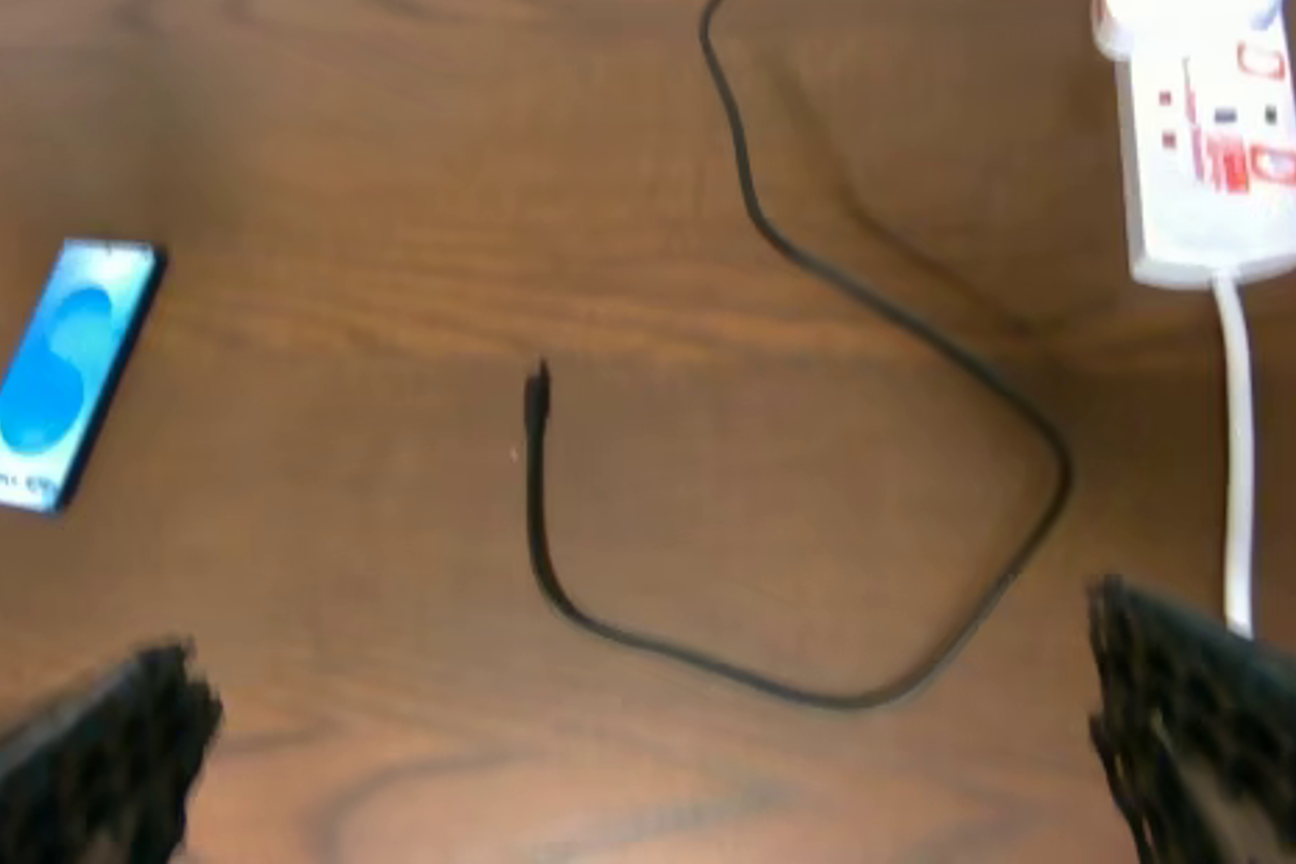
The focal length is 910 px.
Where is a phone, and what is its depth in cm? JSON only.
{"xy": [37, 436], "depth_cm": 49.0}
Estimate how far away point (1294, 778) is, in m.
0.067
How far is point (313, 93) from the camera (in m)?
0.551
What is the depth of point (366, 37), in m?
0.560
